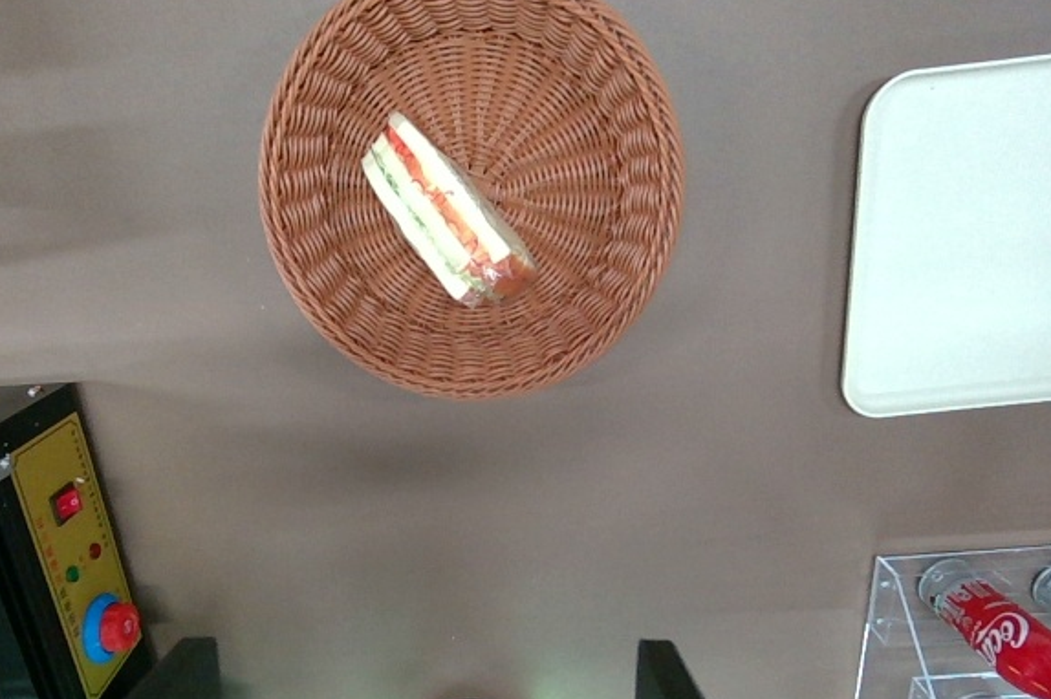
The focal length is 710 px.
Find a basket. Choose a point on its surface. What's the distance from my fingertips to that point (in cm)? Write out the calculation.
Where the fingertips would meet: at (433, 650), depth ≈ 16.3 cm
Basket: at (515, 70), depth ≈ 49.9 cm
Forward = object depth - fingertip depth = 49.9 - 16.3 = 33.6 cm
Right of the fingertips ≈ 3.2 cm
Down from the fingertips ≈ -30.2 cm
Distance = √(forward² + right² + down²) = √(33.6² + 3.2² + (-30.2)²) = 45.3 cm
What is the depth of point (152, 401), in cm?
60.6
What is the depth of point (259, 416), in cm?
61.0
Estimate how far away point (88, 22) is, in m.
0.502
